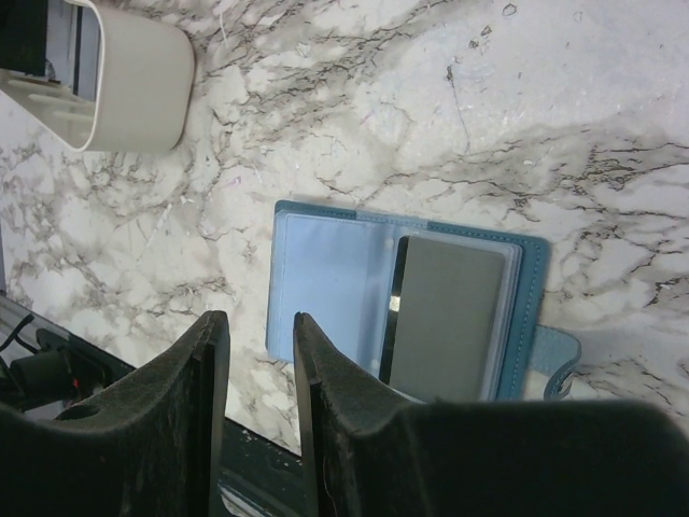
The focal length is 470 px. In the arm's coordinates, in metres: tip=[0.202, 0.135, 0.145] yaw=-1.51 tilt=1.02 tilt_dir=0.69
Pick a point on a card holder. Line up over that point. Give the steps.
Card holder: pixel (335, 242)
Spot straight below the gripper: (433, 278)
Offset right in the image ≈ -0.057 m
Offset up in the image ≈ 0.016 m
Image right, in the arm's axes = (cos(yaw), sin(yaw)) = (cos(-1.51), sin(-1.51)) = (0.061, -0.998)
Image up, in the arm's axes = (-sin(yaw), cos(yaw)) = (0.998, 0.061)
Move = offset right * image right + offset up * image up = -0.057 * (0.061, -0.998) + 0.016 * (0.998, 0.061) = (0.012, 0.058) m
New position = tip + move = (0.202, 0.135) + (0.012, 0.058) = (0.214, 0.193) m
Distance to move = sqrt(0.012^2 + 0.058^2) = 0.059 m
Lined up before moving (within 0.02 m)? 0.059 >= 0.02, so no
